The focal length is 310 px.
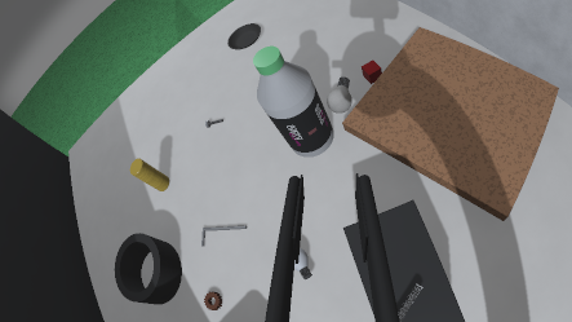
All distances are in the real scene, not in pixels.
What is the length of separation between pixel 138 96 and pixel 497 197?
718 mm

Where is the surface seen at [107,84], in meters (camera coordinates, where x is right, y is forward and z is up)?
(-1.619, 2.413, 0.638)

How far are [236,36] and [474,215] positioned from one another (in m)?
0.548

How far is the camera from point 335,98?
0.416 metres

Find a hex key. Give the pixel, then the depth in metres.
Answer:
(222, 228), 0.428 metres

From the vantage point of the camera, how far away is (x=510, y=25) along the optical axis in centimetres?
50.0

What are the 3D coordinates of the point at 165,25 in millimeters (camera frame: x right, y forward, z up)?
(-1125, 2482, 1189)

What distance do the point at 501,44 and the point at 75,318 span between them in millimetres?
1043

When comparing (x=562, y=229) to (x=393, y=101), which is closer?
(x=562, y=229)

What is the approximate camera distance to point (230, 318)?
372 millimetres

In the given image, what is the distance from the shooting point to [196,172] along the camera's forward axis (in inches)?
19.44

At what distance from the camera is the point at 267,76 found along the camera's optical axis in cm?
31.5

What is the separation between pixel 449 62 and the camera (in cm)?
38.9

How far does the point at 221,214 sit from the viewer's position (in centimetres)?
44.4

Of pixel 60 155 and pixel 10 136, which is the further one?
pixel 60 155

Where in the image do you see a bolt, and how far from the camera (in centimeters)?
(409, 300), 21.9 centimeters

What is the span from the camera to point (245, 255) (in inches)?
15.86

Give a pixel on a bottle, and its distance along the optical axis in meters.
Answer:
(292, 104), 0.328 meters

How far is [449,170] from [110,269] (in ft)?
1.859

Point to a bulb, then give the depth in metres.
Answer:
(302, 265), 0.350 metres

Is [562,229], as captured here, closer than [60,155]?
Yes

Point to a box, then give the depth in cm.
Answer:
[408,270], 23.8 cm
